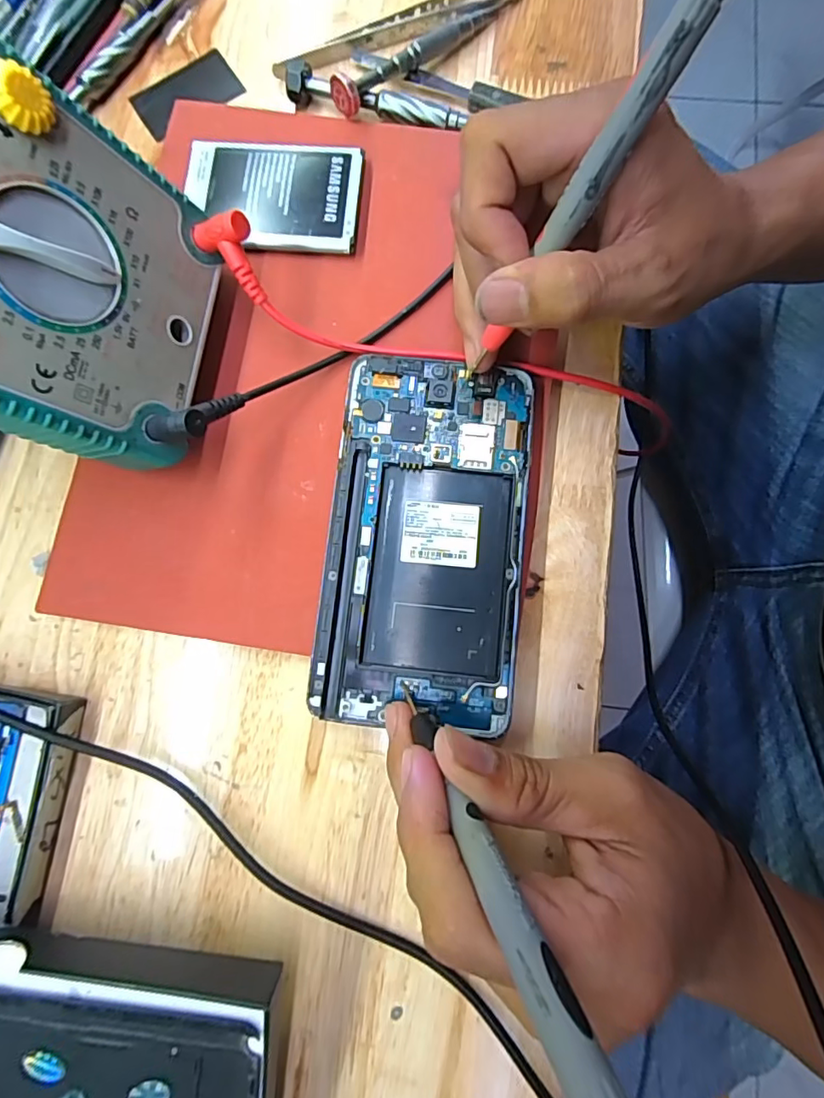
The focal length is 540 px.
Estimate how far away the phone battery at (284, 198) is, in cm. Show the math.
Edge pixels: (183, 190), (359, 201)
Real size across the view ≈ 8.0 cm
Size in pixels = sqrt((359 - 183)^2 + (201 - 190)^2) = 176 px
Distance = focal length * real size / size in pixels = 540 * 8.0 / 176 = 24.5 cm
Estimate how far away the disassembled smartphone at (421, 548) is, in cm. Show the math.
Edge pixels: (409, 360), (378, 728)
Real size across the view ≈ 14.8 cm
Size in pixels = sqrt((409 - 378)^2 + (728 - 360)^2) = 369 px
Distance = focal length * real size / size in pixels = 540 * 14.8 / 369 = 21.7 cm
